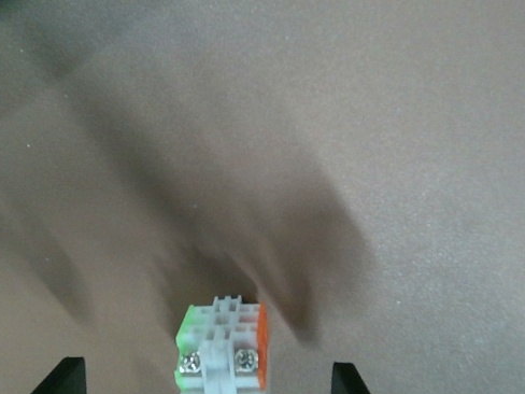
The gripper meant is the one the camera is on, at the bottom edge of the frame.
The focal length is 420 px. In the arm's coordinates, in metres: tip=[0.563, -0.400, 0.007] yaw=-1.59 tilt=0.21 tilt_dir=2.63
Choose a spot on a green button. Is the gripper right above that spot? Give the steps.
Green button: pixel (224, 380)
Going straight down, the gripper lands at: (209, 386)
Gap right in the picture ≈ 0.009 m
Gap up in the picture ≈ 0.018 m
Picture right, in the arm's axes = (cos(yaw), sin(yaw)) = (cos(-1.59), sin(-1.59)) = (-0.019, -1.000)
Picture up, in the arm's axes = (-sin(yaw), cos(yaw)) = (1.000, -0.019)
Move = gap right · picture right + gap up · picture up = 0.009 · (-0.019, -1.000) + 0.018 · (1.000, -0.019) = (0.018, -0.009) m
Goal = tip + move = (0.563, -0.400) + (0.018, -0.009) = (0.581, -0.409) m
Length of the move = √(0.018² + (-0.009)²) = 0.02012 m
Lined up (within 0.02 m)? 0.02012 ≥ 0.02, so no
